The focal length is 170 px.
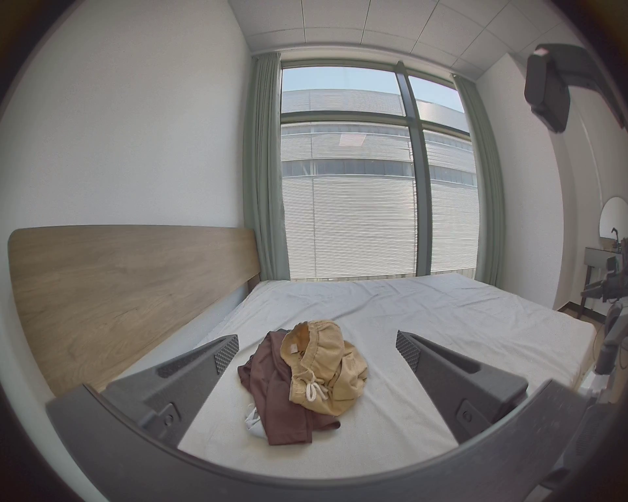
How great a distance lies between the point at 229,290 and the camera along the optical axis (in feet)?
3.041

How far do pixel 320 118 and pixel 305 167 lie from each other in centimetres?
56.2

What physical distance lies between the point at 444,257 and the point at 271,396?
1889mm

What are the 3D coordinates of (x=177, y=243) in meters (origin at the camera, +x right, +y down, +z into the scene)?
(-0.543, -0.030, 0.561)

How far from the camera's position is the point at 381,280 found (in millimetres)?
1422

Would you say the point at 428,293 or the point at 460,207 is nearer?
the point at 428,293

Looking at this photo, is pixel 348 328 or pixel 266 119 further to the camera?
pixel 266 119

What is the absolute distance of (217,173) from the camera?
95.8cm

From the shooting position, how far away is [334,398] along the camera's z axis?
33.7 centimetres

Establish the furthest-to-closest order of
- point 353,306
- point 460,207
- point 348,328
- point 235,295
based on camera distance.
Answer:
point 460,207
point 235,295
point 353,306
point 348,328

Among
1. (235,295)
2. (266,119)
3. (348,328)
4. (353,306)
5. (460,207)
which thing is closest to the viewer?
(348,328)

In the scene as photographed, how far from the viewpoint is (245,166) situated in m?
1.361

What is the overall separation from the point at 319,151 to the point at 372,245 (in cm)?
106.6

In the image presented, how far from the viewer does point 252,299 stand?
1063mm

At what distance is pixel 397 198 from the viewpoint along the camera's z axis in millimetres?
1555

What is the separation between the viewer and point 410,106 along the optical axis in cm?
135.3

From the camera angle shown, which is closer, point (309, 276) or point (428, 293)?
point (428, 293)

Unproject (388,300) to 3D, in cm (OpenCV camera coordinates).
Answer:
(46.7, 31.0, 99.1)

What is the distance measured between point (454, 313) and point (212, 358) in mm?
1073

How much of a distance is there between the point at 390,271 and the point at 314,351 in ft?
4.699

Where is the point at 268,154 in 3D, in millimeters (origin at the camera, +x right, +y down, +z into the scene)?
(-399, -842, 1321)

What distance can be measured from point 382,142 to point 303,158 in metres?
0.853

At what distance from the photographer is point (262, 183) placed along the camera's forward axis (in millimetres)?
1348
